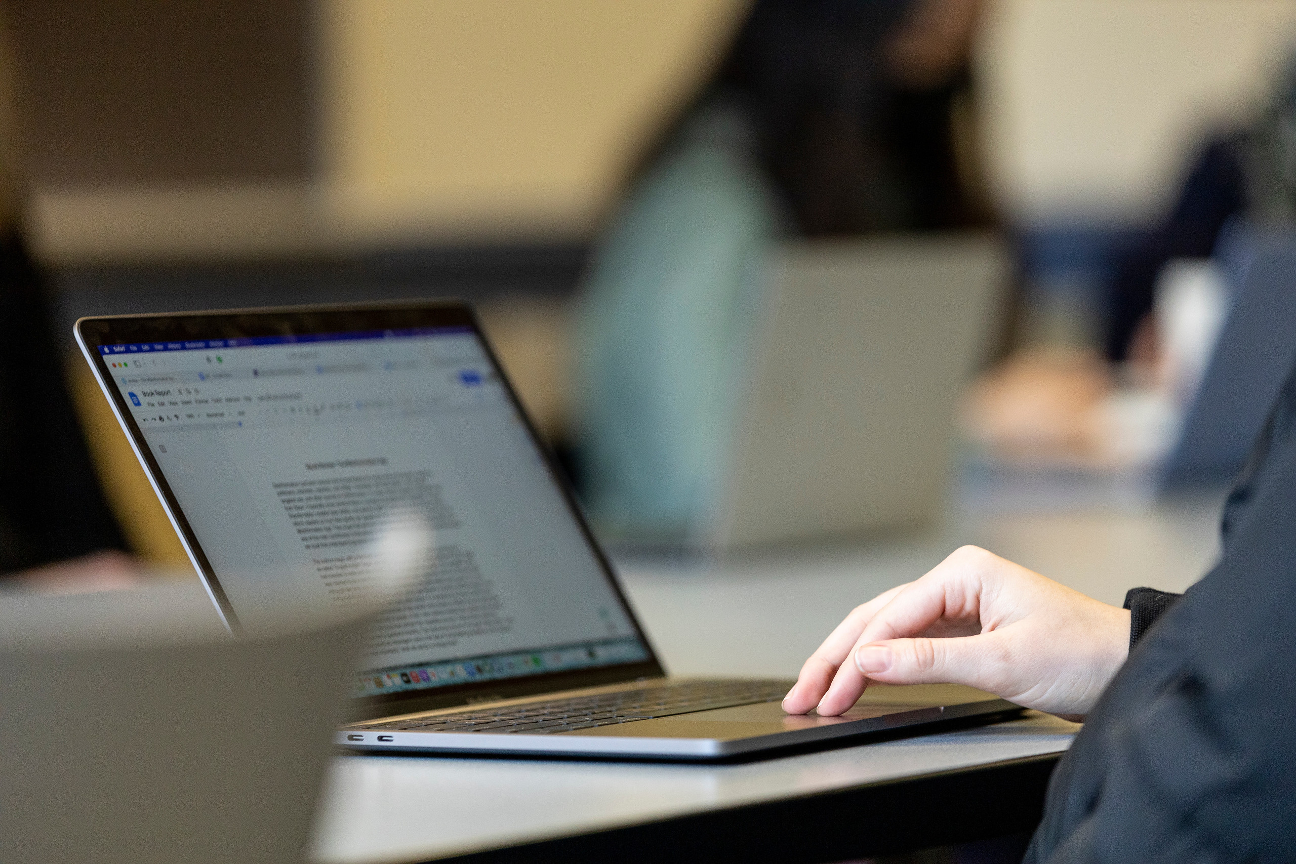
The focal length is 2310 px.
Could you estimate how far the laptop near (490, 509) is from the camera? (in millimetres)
about 1121 millimeters
